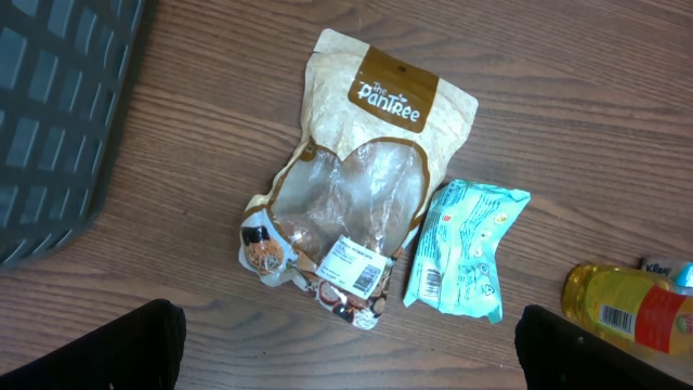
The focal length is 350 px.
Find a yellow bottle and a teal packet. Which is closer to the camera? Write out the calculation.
Yellow bottle: at (627, 314), depth ≈ 26.7 cm
Teal packet: at (466, 249), depth ≈ 29.4 cm
Compare the depths: 26.7 < 29.4
Closer: yellow bottle
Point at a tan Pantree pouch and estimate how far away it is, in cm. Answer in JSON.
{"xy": [363, 185], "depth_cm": 28.2}
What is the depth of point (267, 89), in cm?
31.0
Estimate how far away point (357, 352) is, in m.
0.312
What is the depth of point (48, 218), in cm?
21.5
